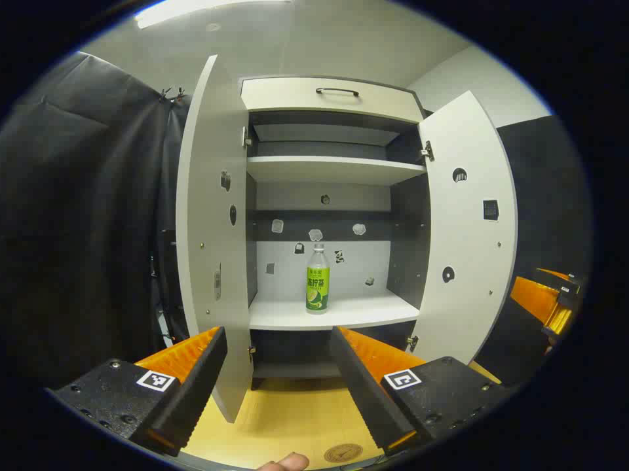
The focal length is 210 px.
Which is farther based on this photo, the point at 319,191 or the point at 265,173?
the point at 319,191

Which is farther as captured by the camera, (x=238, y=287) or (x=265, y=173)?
(x=265, y=173)

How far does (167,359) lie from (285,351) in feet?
1.982

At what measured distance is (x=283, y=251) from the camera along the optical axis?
0.702 metres

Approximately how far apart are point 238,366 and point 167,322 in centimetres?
64.7

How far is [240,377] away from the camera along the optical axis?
1.012ft

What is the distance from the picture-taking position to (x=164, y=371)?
6.4 centimetres

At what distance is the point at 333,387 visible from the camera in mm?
511

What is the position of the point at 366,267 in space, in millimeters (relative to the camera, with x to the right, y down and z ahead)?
(194, 133, 745)

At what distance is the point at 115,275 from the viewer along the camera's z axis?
41.5 centimetres

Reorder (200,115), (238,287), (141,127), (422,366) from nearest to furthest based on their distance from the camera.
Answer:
(422,366) → (200,115) → (238,287) → (141,127)

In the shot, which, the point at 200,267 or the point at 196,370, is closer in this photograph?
the point at 196,370

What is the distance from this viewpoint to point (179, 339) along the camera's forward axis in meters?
0.711

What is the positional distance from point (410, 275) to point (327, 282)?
0.267 metres

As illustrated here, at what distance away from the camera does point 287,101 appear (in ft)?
1.370

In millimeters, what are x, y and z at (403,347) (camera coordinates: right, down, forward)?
(286, 375, 507)

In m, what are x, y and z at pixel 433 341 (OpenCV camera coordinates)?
(0.301, 0.280, 0.382)

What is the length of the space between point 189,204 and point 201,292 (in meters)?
0.112

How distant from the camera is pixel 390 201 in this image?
75.5cm

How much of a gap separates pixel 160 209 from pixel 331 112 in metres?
0.719

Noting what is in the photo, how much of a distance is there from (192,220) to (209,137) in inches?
5.27

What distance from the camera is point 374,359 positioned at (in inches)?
3.93

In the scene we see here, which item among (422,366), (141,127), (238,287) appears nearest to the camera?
(422,366)
